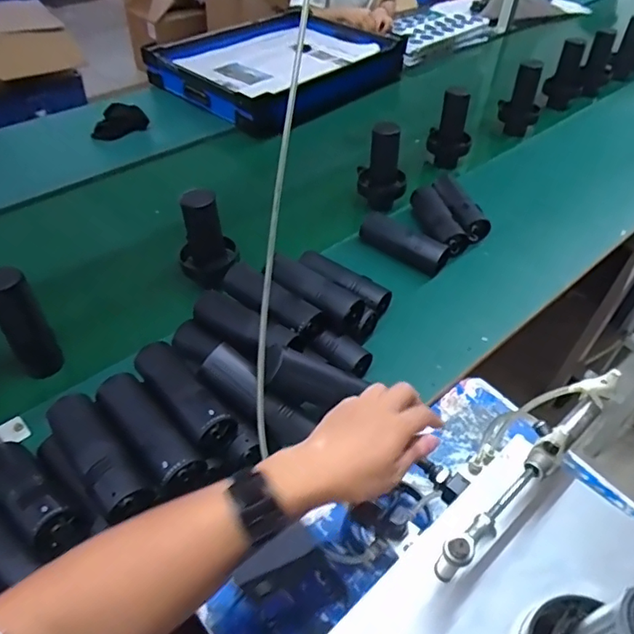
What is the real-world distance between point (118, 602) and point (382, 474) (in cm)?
22.3

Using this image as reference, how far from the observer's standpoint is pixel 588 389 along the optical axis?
50.0 centimetres

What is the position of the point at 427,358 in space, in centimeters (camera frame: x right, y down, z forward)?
(17.4, 6.5, 82.1)

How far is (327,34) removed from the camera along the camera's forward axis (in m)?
1.809

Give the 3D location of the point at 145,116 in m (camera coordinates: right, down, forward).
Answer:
(-0.430, -0.501, 1.314)

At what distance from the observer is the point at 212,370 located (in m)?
0.645

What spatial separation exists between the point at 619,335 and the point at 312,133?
108.1 cm

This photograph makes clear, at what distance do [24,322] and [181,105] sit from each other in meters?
0.756

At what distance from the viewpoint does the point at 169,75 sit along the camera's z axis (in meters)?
1.427

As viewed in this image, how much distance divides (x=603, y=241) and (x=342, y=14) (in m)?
1.322

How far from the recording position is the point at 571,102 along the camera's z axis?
1552mm

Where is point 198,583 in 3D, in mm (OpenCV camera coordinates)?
(-89, 200, 382)

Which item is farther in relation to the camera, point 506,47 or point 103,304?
point 506,47

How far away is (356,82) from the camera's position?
1.584 meters

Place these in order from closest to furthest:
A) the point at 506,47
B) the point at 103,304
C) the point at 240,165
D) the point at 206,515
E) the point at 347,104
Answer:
the point at 206,515, the point at 103,304, the point at 240,165, the point at 347,104, the point at 506,47

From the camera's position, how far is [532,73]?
50.65 inches

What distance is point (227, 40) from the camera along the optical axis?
5.602ft

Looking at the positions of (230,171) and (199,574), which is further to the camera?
(230,171)

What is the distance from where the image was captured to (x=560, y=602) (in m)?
0.420

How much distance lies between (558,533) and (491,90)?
204.6 centimetres

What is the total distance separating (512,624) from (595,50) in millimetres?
1642

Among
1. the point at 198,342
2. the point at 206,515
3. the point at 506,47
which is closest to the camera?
the point at 206,515

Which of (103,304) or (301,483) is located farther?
(103,304)
